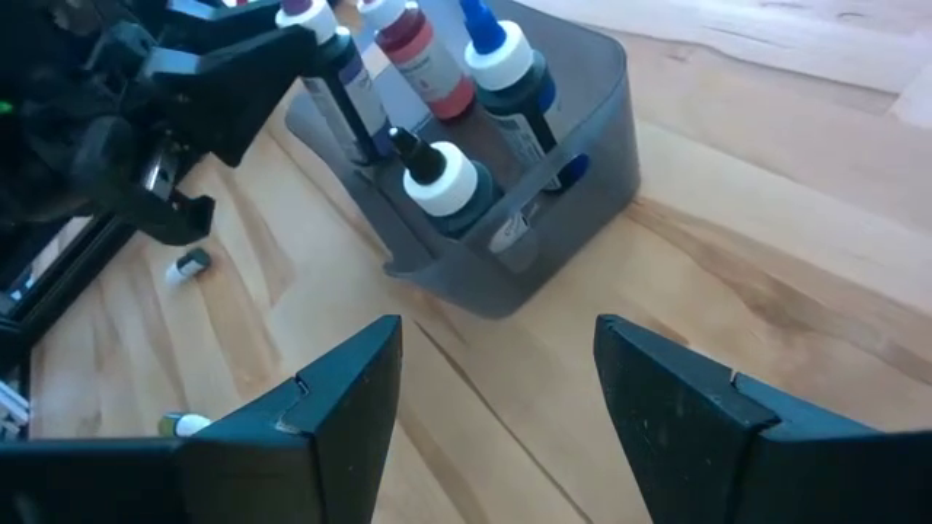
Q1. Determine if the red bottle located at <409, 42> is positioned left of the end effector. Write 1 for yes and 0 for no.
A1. 1

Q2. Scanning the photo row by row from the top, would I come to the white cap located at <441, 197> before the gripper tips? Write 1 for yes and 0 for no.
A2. 1

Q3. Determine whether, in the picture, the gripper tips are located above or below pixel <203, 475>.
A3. above

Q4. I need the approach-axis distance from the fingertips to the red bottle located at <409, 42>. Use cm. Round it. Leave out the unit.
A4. 20

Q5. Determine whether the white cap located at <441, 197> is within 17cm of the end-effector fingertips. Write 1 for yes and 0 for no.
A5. 1

